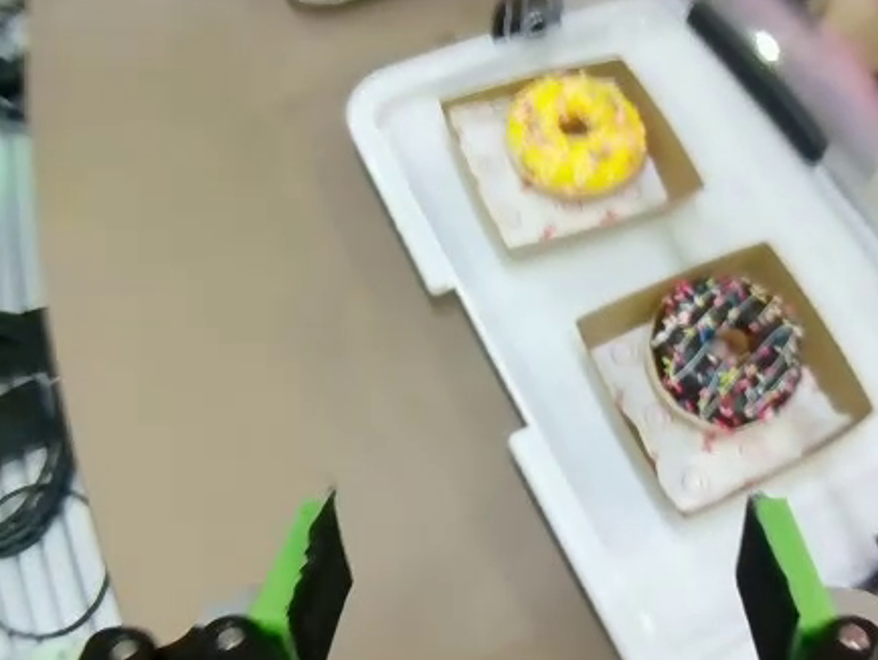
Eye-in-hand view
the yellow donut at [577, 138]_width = 0.092 m
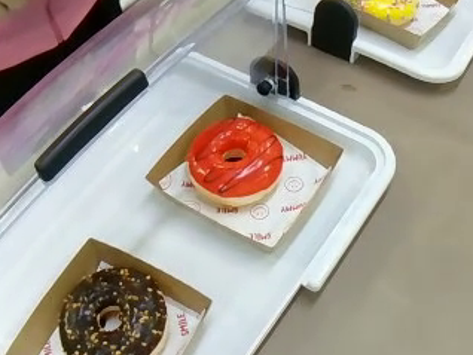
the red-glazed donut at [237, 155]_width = 0.089 m
